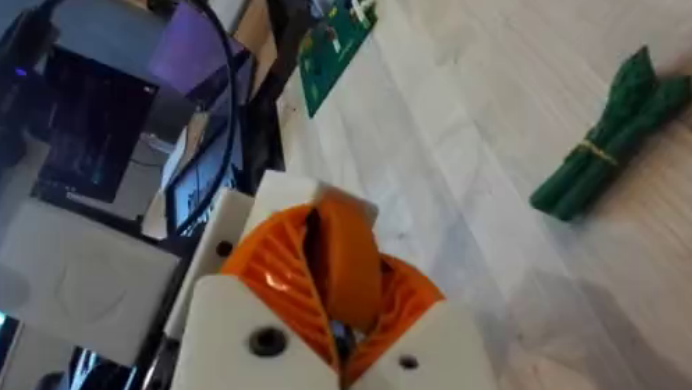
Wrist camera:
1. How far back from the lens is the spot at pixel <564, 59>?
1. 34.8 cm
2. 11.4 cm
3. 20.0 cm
1
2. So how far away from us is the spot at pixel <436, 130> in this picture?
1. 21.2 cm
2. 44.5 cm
2
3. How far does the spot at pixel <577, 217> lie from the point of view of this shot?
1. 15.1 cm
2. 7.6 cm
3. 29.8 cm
3
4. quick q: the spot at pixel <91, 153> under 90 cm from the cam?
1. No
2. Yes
1
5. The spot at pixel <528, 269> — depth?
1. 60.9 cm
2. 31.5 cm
2
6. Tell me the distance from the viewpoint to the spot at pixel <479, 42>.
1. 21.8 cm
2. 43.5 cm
2
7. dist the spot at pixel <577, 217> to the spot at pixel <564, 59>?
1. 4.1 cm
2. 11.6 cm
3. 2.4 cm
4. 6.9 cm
2
